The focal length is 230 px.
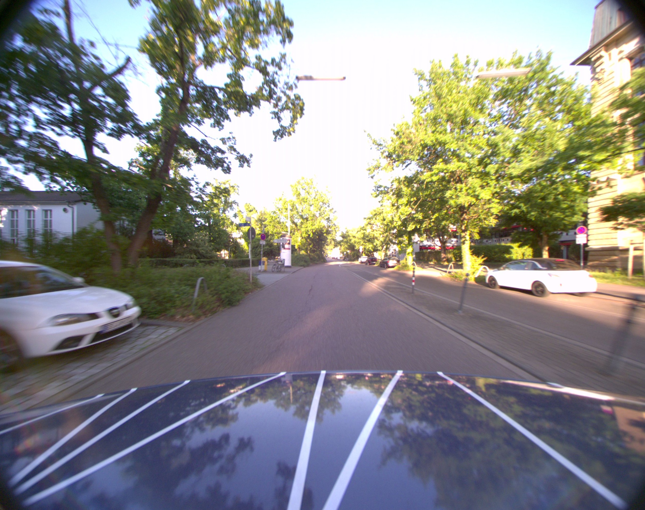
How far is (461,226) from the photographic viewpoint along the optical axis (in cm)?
1511

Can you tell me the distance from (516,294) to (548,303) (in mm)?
1783

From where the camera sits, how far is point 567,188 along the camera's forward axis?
11.1m

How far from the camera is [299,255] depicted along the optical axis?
37.8m

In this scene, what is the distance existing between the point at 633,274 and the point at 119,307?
24822 millimetres

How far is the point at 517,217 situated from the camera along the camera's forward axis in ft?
55.1

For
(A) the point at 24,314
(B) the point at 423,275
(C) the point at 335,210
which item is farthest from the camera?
(C) the point at 335,210

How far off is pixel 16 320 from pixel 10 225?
34805 mm

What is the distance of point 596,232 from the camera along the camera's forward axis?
16.5 m

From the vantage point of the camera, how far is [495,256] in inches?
1002

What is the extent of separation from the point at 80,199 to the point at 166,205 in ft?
67.7

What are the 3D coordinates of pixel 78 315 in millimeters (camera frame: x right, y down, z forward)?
(-3754, 892, 3471)

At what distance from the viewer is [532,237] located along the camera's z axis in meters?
16.1

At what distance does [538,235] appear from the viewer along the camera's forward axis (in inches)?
636

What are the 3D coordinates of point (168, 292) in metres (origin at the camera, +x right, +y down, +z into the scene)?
(-4.42, 1.00, 6.44)

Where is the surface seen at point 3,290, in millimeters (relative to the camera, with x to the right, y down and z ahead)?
(-5881, 616, 4164)

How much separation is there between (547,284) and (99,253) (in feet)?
51.1

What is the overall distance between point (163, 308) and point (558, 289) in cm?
1258

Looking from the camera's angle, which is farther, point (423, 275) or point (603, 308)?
point (423, 275)

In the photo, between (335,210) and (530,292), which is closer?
(530,292)

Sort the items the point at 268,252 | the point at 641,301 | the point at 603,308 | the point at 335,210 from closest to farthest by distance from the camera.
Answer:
1. the point at 603,308
2. the point at 641,301
3. the point at 335,210
4. the point at 268,252

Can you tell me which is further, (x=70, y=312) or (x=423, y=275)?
(x=423, y=275)

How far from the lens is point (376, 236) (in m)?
34.2
